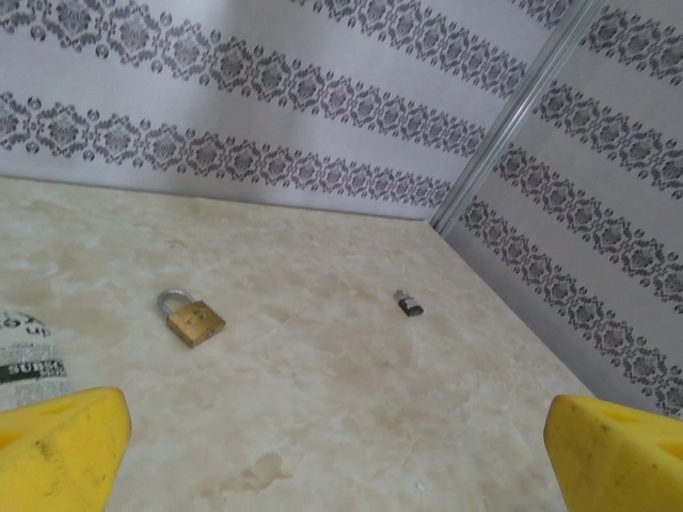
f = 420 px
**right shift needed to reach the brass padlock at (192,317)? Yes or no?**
No

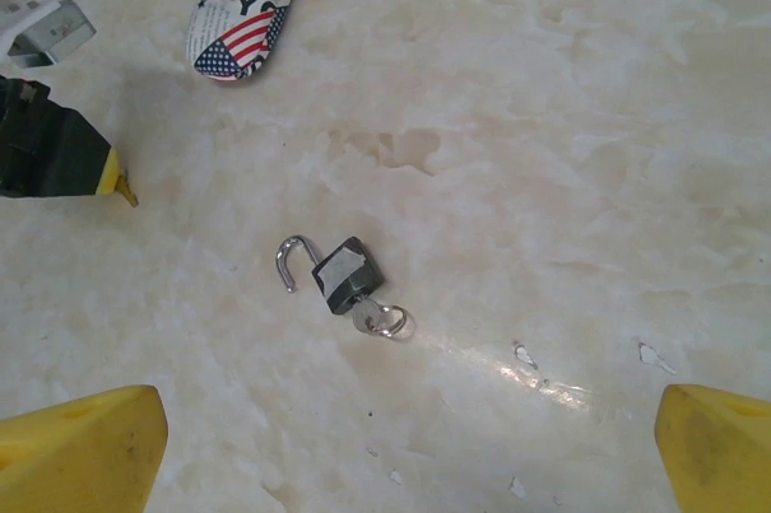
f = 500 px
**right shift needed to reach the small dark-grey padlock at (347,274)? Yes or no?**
No

